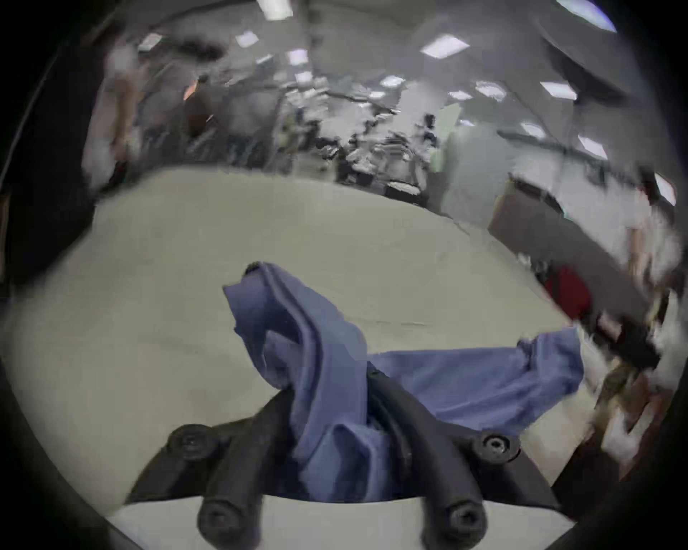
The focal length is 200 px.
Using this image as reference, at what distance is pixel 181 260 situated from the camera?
0.279 meters

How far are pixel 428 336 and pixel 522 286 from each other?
54.6cm

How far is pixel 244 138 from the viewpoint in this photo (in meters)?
0.861

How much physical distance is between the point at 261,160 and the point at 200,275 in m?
1.053

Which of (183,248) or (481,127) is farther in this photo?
(481,127)

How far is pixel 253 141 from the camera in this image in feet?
2.915

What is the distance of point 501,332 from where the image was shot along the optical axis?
12.28 inches

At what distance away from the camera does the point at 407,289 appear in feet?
1.176

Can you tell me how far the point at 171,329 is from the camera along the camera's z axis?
0.598 ft

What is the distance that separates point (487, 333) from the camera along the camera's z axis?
11.90 inches

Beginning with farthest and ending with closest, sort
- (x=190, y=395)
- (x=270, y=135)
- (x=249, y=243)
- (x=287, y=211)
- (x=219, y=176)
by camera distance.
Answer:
(x=270, y=135) → (x=219, y=176) → (x=287, y=211) → (x=249, y=243) → (x=190, y=395)

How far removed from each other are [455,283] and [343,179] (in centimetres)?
352.8

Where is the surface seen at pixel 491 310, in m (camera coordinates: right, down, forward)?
(0.315, 0.076, 0.362)

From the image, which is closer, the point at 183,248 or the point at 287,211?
the point at 183,248

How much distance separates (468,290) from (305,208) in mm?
482

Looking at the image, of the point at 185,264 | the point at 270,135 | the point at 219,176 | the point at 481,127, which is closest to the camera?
the point at 185,264

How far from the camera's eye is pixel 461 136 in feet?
7.795

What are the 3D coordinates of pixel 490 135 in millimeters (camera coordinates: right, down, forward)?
(2226, -2144, 2089)

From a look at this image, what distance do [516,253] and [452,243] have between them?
0.610 metres

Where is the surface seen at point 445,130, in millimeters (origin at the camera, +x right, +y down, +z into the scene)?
(1864, -2667, 2828)

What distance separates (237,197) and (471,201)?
11.277 feet

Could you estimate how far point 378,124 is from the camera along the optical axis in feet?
9.556
